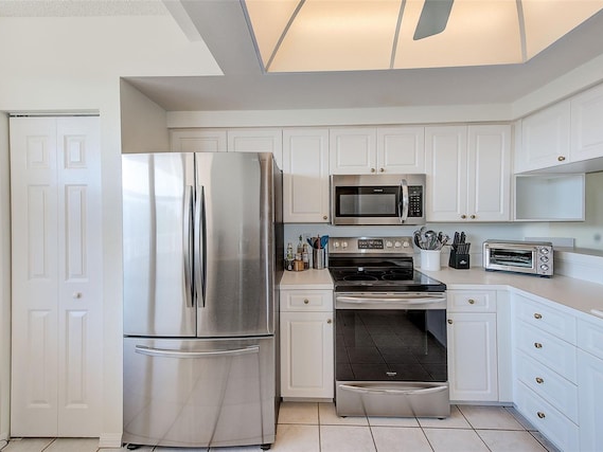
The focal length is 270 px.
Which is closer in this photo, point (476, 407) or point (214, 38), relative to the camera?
point (214, 38)

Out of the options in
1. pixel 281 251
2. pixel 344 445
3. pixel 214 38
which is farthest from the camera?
pixel 281 251

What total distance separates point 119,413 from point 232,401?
75 centimetres

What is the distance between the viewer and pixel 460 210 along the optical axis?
2304 mm

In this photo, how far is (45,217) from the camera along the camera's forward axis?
1.85 m

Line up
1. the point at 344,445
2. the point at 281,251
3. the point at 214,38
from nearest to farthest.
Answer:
1. the point at 214,38
2. the point at 344,445
3. the point at 281,251

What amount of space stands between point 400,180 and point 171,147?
1.99 m

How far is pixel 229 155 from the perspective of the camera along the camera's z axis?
1.65 meters

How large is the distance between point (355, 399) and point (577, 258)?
6.29 feet

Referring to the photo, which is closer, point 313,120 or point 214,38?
point 214,38

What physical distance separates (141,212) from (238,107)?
3.81ft

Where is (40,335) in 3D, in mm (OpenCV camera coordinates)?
(-1694, 710, 1843)

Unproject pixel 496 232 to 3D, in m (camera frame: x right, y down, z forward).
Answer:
(1.86, 0.06, 2.53)

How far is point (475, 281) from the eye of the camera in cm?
196

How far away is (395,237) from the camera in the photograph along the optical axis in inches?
99.1

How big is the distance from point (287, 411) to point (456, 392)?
1209 millimetres

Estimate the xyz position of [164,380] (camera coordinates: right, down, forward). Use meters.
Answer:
(-0.83, 0.94, 1.70)

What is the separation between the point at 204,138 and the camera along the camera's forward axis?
2.40m

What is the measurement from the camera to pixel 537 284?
6.05ft

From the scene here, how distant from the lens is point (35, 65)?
1.81m

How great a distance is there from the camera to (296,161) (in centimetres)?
236

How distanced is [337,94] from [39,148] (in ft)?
6.69

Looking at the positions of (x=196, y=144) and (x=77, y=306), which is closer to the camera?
(x=77, y=306)
